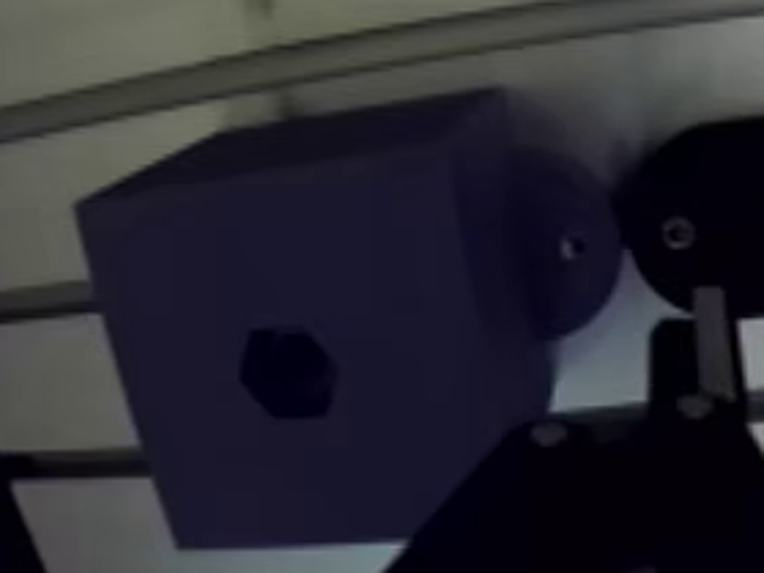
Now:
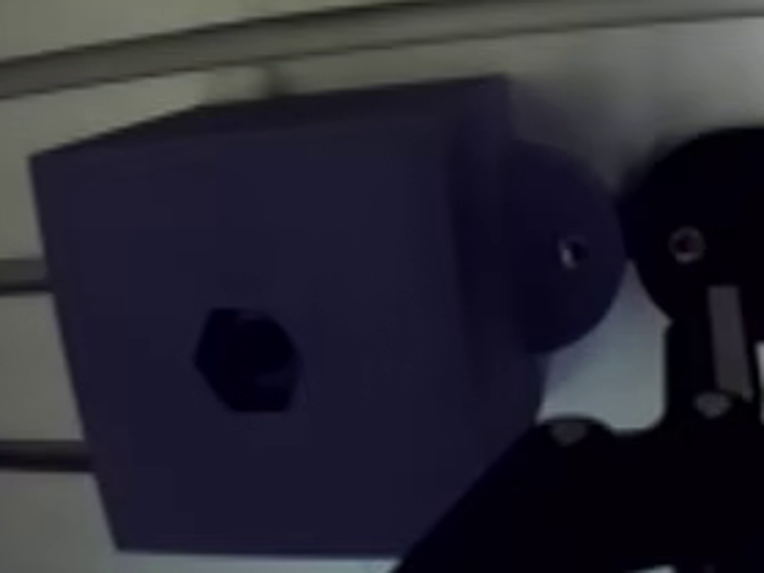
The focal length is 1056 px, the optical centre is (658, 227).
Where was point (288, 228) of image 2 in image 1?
[318, 256]
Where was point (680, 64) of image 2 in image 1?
[663, 66]
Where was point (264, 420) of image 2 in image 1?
[308, 426]
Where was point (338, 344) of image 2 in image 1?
[370, 355]
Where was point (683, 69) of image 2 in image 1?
[666, 71]
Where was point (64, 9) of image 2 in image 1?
[83, 50]
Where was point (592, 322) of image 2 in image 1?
[596, 308]
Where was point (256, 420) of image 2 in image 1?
[300, 427]
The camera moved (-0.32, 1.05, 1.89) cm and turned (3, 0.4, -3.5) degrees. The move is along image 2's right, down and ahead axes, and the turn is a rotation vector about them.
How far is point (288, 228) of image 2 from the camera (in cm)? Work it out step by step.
Match in image 1: (318, 256)
Lens distortion: too large to triangulate
Estimated depth ≈ 15.7 cm
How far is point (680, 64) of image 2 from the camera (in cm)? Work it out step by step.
Match in image 1: (663, 66)
Lens distortion: small
With the camera's turn undone = (663, 66) rotated by (-3, -0.4, 3.5) degrees = (664, 123)
Parallax in y = 123 - 64 = 59 px
Pixels from centre = 123 - 227 = -104 px
Depth = (focal length · move down - pixels from centre · move ahead) / parallax = (1056 · 1.05 - (-104) · 1.89) / 59 = (1108.8 - (-196.56)) / 59 = 1305.36 / 59 = 22.1 cm
